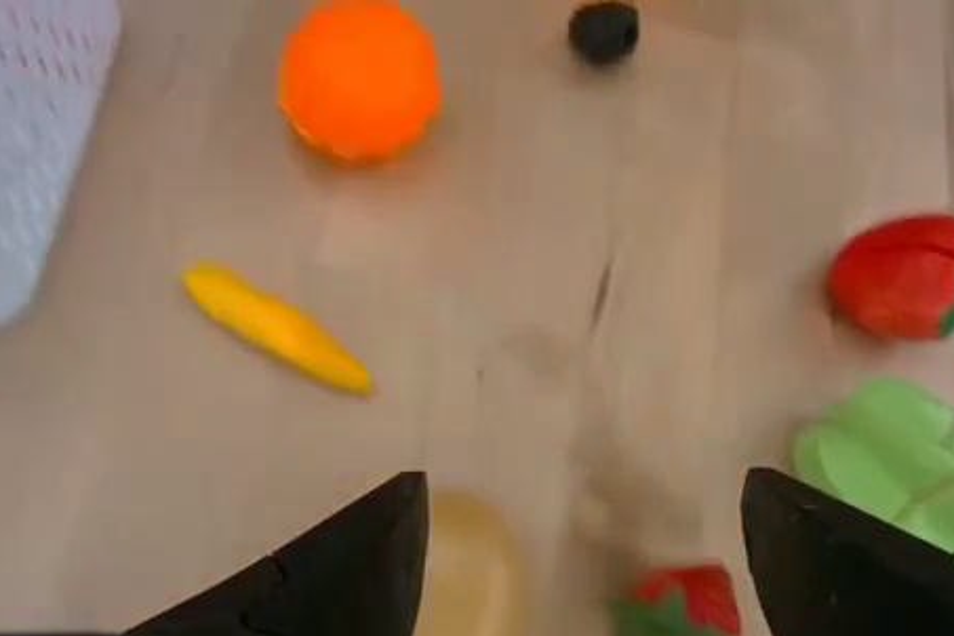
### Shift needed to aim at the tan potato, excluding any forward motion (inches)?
0.7 in to the left and 2.0 in down.

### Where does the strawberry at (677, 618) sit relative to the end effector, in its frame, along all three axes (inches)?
Roughly 1.4 in to the right, 2.7 in down and 2.2 in forward.

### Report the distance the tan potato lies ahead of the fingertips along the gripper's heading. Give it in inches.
The tan potato is 1.8 in ahead.

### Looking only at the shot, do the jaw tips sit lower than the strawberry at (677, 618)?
No.

